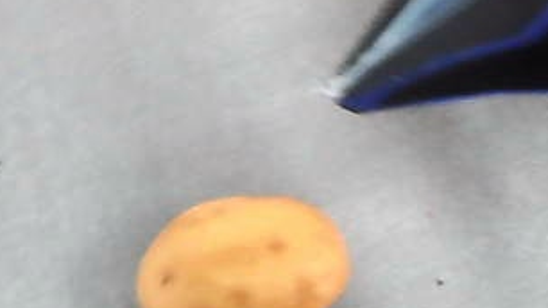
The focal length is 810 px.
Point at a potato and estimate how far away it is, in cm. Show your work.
Pixel: (242, 267)
Edges: (137, 277), (347, 255)
Span in pixels = √((347 − 137)² + (277 − 255)²) = 211 px
True span ≈ 9.0 cm
Distance from the camera = focal length × true span ÷ span in pixels = 810 × 9.0 ÷ 211 = 34.5 cm
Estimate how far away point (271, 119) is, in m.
0.431
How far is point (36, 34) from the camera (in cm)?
45.0
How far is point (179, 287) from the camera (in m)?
0.332
